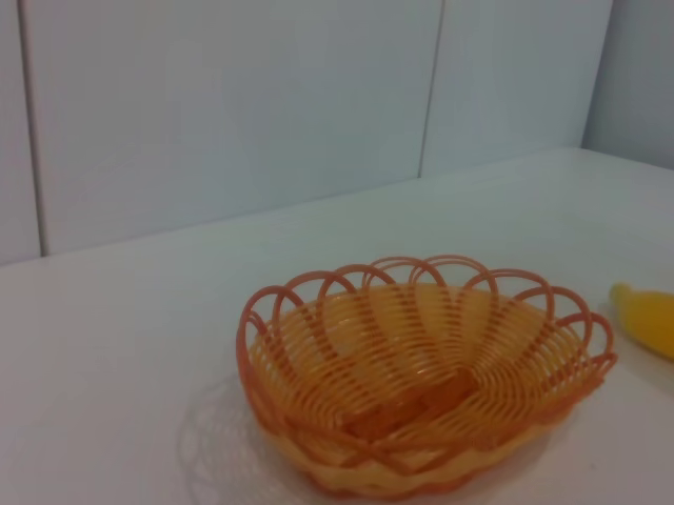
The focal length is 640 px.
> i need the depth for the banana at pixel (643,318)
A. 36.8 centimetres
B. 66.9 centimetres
A. 36.8 centimetres
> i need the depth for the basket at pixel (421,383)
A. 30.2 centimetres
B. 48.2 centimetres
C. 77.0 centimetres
A. 30.2 centimetres
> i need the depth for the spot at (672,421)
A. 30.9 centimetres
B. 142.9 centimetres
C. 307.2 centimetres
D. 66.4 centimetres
A. 30.9 centimetres
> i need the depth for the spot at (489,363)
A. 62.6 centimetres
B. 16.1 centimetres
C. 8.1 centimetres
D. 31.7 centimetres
D. 31.7 centimetres
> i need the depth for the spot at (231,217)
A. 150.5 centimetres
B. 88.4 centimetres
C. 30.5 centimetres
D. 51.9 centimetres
D. 51.9 centimetres
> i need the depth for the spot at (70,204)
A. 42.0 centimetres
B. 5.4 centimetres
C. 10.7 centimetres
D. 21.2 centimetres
A. 42.0 centimetres
